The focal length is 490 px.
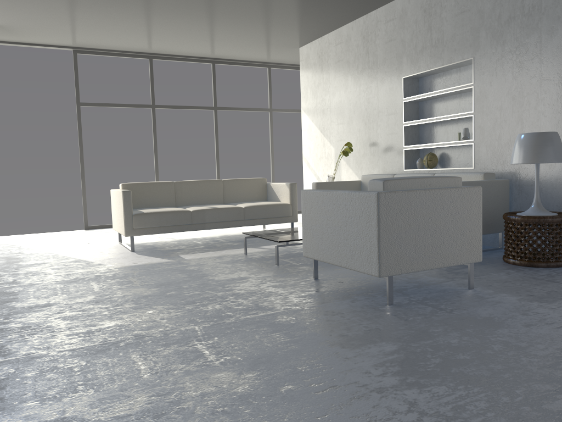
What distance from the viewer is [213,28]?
235 inches

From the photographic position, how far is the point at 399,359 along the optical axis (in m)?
1.82

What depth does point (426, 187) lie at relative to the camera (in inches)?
105

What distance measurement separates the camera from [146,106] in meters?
7.11

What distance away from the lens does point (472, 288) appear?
111 inches

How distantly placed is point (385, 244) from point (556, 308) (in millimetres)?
881

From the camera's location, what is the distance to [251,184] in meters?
5.81

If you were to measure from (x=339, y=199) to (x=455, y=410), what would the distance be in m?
1.49

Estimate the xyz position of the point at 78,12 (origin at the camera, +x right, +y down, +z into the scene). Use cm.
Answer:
(-218, -213, 524)

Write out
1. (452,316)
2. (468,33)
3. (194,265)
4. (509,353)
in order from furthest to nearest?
(468,33)
(194,265)
(452,316)
(509,353)

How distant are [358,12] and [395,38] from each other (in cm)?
64

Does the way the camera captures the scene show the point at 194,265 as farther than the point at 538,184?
Yes

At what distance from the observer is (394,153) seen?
17.5 ft

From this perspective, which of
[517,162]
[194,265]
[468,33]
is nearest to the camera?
[517,162]

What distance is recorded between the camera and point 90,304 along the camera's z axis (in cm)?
277

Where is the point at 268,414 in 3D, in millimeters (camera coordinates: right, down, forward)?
(-36, 599, 1433)

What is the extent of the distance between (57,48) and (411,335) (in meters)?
6.33

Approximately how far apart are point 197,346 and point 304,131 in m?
5.38

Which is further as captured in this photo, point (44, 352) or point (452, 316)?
point (452, 316)

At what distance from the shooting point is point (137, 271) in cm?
370

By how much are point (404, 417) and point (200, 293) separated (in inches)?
69.6

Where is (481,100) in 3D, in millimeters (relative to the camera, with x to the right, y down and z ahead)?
(1764, -968, 4281)

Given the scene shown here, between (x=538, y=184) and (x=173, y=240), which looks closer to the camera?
(x=538, y=184)
